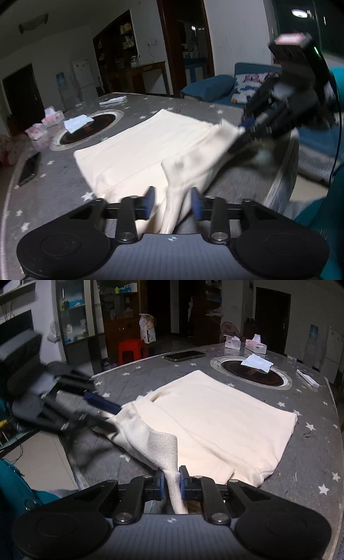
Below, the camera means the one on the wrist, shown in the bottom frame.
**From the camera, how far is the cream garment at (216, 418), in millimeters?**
280 mm

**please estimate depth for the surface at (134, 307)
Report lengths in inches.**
81.6 in

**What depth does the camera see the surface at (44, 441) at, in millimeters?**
1181 mm

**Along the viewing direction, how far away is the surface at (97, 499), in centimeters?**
6.3 cm

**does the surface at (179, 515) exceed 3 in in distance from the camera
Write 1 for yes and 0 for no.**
0

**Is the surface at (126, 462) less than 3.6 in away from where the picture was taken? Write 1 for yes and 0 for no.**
0

